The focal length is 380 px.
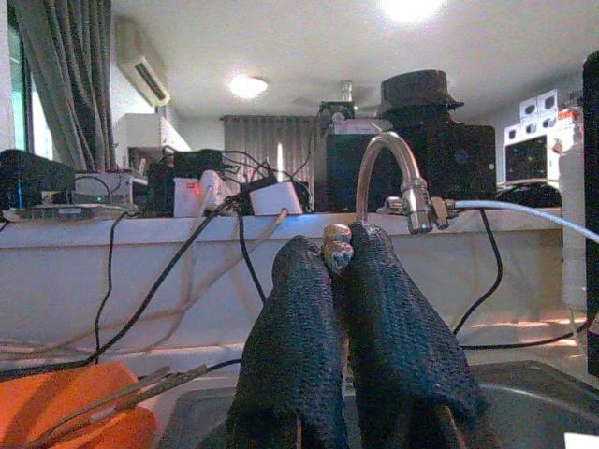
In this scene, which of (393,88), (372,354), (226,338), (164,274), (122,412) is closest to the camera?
(372,354)

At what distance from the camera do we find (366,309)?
0.070 m

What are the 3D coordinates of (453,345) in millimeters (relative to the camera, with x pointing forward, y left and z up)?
(63, -25, -20)

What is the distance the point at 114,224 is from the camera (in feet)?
1.689

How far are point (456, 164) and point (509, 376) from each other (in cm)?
34.0

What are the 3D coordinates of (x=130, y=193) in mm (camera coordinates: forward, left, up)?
(938, 428, 79)

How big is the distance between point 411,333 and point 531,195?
728mm

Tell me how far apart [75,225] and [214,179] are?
0.654 ft

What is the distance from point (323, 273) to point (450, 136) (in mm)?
649

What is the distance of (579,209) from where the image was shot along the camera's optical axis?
0.509m

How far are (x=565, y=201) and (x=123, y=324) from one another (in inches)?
25.51

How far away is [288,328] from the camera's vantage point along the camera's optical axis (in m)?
0.063

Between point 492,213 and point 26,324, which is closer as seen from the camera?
point 26,324

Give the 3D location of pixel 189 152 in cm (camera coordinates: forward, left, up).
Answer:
(59.7, 17.8, 11.5)

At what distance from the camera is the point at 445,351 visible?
0.061 meters

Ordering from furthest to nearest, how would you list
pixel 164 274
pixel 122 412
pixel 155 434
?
pixel 164 274 > pixel 155 434 > pixel 122 412

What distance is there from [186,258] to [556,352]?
0.587m

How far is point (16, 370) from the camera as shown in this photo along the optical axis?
19.25 inches

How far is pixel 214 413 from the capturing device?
451 mm

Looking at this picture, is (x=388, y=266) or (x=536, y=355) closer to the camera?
(x=388, y=266)

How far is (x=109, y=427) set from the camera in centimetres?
34.2

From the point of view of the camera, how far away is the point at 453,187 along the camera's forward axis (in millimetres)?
638
